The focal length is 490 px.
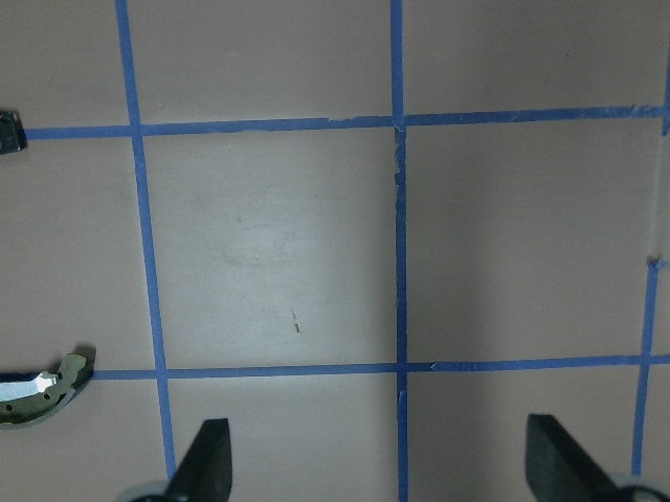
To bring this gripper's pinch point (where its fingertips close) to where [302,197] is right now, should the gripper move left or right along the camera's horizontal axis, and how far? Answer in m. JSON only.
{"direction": "left", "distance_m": 0.046}

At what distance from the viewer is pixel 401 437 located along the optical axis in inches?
19.72

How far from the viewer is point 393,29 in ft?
1.393

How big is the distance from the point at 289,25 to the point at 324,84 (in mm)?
57

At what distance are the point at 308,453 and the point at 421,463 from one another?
11.8cm

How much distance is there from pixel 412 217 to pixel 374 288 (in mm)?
78

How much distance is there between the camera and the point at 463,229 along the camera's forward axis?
1.503 ft

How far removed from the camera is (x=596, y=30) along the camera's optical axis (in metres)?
0.423

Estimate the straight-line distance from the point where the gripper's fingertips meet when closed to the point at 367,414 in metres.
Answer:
0.353

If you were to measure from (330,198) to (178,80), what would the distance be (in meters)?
0.172

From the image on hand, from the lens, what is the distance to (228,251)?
18.29 inches

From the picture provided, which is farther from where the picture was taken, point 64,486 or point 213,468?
point 64,486

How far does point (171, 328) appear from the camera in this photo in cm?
48.0

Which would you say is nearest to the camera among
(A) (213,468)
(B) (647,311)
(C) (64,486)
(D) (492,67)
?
(A) (213,468)

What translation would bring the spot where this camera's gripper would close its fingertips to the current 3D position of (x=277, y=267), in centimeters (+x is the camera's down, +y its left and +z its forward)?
(-4.4, 7.0, 30.7)

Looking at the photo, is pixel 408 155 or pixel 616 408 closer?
pixel 408 155

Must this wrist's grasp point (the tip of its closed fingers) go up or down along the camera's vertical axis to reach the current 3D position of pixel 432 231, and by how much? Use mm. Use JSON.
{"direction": "up", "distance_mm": 78}

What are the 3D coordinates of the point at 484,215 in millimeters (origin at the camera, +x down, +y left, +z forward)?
(-35, -137, 456)

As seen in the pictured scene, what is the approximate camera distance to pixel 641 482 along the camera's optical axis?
0.509m

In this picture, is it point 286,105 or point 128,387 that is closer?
point 286,105

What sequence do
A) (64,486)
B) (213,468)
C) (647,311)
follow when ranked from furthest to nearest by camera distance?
(64,486) > (647,311) > (213,468)

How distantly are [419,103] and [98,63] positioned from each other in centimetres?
28.8

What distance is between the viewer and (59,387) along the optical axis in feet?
1.517

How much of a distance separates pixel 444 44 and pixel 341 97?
101 mm

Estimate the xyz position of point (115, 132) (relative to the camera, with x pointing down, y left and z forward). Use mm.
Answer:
(-111, 203, 444)

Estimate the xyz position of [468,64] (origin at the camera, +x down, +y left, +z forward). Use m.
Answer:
(-0.167, -0.116, 0.429)

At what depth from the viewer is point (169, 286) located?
1.548ft
